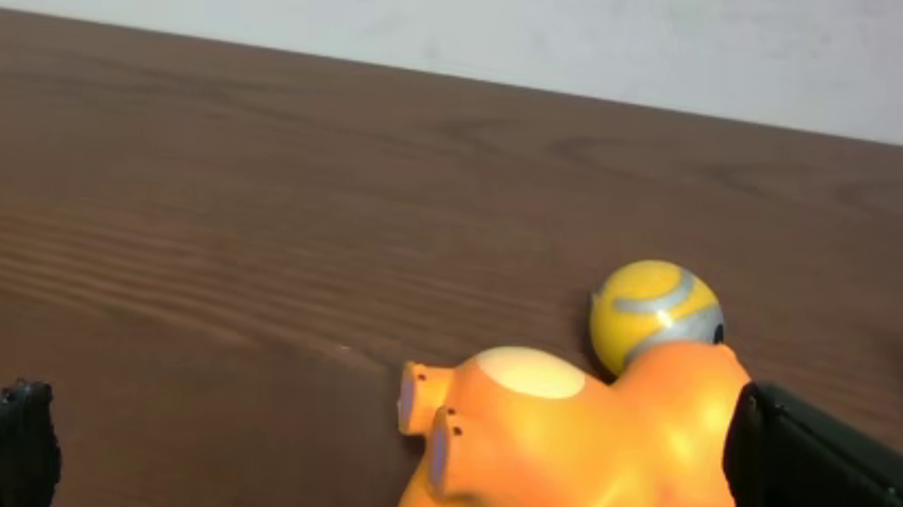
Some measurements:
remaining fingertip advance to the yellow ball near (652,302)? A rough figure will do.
18 cm
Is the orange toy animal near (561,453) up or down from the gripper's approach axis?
down
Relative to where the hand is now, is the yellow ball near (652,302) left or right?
right
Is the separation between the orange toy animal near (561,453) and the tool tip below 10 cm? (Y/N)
N
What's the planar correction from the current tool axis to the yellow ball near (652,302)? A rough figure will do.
12 cm right / 11 cm down
